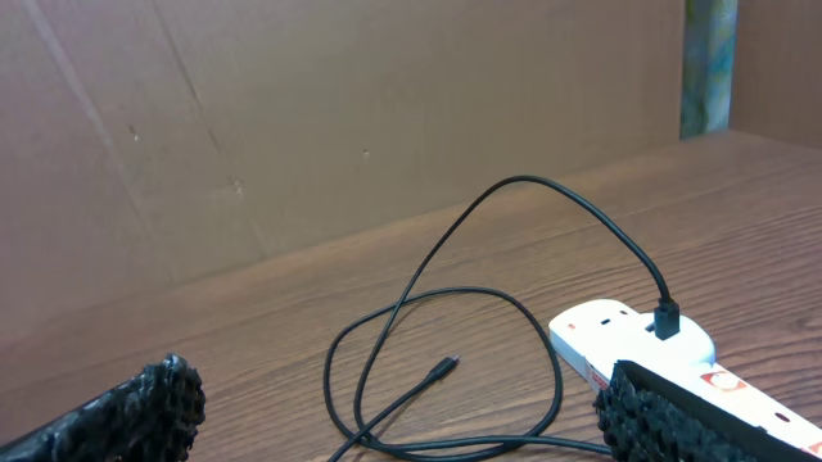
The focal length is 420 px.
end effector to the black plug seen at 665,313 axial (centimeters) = 14
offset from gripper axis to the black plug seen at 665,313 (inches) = right 6; down 3
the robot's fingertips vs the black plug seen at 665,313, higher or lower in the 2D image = lower
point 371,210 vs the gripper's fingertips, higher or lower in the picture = higher
